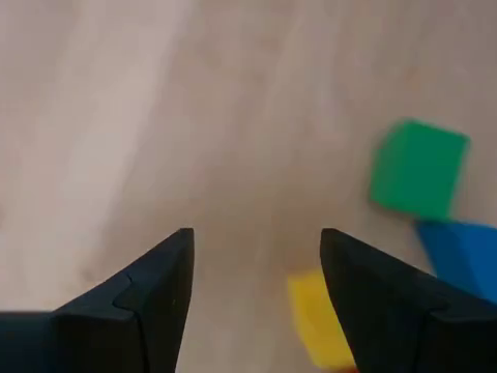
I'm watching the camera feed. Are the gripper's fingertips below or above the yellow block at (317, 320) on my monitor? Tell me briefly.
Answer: The gripper's fingertips appear above the yellow block at (317, 320) in the frame.
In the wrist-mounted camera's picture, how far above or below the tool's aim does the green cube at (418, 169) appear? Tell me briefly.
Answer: Target offset 0.6 inches up.
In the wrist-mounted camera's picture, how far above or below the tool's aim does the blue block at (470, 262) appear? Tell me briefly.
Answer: Target offset 0.7 inches down.
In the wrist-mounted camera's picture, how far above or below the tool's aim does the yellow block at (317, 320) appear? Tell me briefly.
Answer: Target offset 1.6 inches down.
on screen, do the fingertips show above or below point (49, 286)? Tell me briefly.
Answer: In the image, the fingertips are above point (49, 286).
